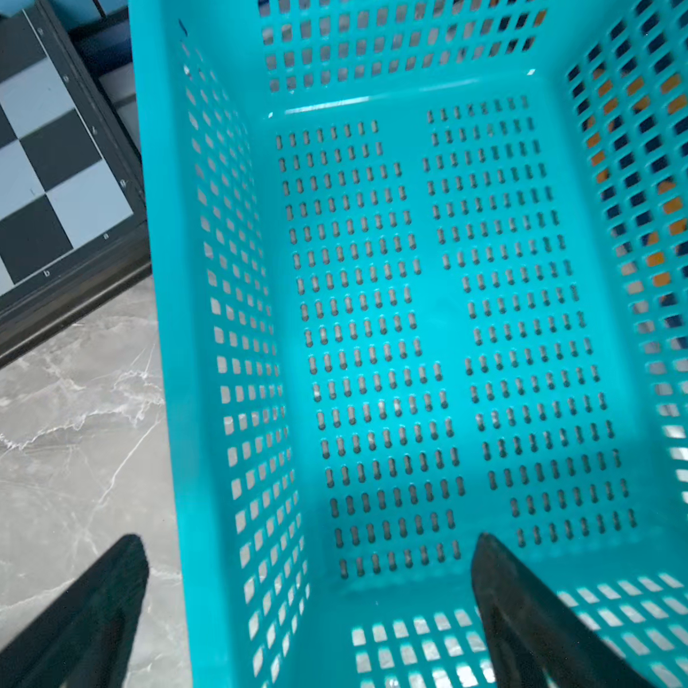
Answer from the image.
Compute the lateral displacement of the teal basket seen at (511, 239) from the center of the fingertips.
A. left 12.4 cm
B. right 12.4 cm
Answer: B.
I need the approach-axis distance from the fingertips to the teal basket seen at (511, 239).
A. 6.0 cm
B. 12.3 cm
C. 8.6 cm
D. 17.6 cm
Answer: D.
